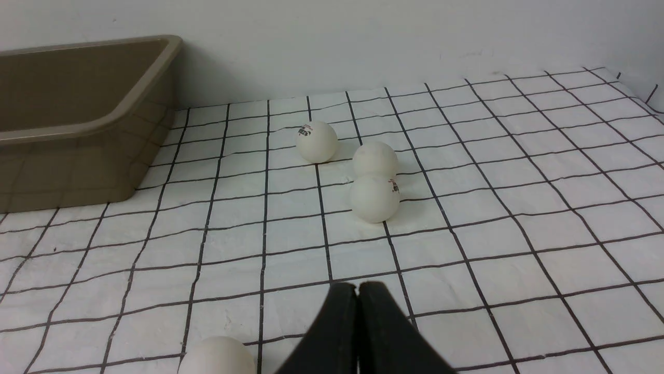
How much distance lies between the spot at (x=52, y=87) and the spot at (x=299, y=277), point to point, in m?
Around 0.393 m, point to point.
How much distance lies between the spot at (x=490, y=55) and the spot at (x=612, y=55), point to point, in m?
Around 0.147 m, point to point.
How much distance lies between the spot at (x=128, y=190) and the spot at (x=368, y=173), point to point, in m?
Around 0.223 m, point to point.
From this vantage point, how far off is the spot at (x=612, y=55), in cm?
It's about 56.6 cm away.
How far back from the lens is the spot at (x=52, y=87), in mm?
529 mm, roughly.
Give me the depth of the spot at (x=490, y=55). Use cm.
Roughly 56.1 cm.
